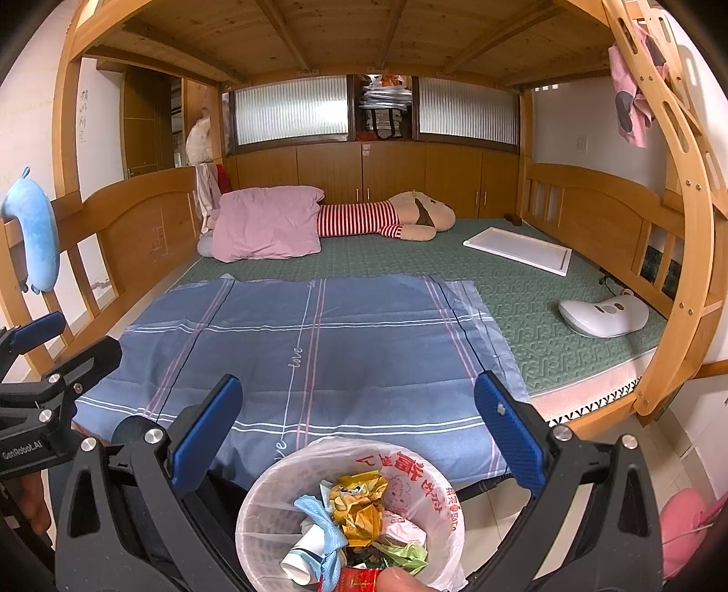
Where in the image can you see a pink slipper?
[683,533]

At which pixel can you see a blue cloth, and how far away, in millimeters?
(319, 519), 307 millimeters

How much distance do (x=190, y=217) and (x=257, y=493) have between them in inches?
50.08

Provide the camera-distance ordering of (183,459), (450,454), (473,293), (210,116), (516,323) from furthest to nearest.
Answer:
(210,116)
(473,293)
(516,323)
(450,454)
(183,459)

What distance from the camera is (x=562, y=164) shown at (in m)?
1.110

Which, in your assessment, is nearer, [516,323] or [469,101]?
[516,323]

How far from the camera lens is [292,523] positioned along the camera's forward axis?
33.1cm

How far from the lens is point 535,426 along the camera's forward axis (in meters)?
0.073

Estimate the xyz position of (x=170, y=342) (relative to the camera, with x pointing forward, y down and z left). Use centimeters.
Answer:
(62.3, 12.6, 51.0)

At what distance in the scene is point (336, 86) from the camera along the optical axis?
4.386 ft

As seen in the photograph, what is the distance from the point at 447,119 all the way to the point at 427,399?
64.54 inches

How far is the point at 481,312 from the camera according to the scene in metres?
0.718

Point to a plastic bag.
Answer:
[269, 492]

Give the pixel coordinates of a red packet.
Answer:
[360, 581]

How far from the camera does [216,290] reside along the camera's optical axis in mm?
865

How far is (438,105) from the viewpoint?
54.30 inches

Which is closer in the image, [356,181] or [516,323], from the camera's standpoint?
[516,323]

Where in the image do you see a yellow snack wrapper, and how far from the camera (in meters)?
[360,506], 0.290 meters

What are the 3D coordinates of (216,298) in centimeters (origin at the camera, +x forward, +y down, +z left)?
(82.6, 0.7, 46.7)

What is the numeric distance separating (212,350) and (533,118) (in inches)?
81.80

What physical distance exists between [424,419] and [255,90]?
186.9 cm

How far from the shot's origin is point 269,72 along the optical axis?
1.146 m
